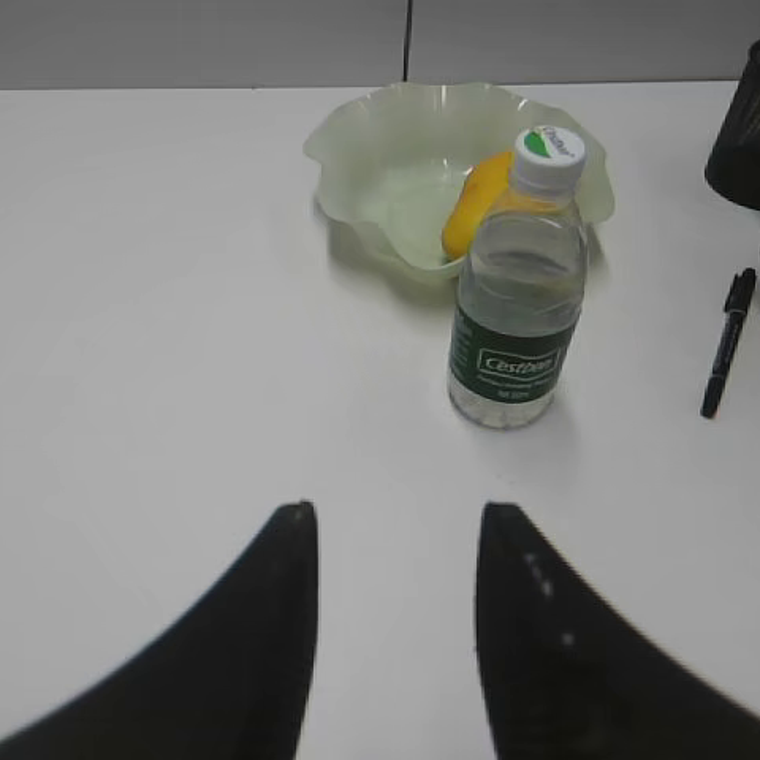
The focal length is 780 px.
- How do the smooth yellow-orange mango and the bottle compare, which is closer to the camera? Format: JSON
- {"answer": "bottle"}
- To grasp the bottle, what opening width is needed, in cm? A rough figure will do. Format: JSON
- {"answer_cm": 6}
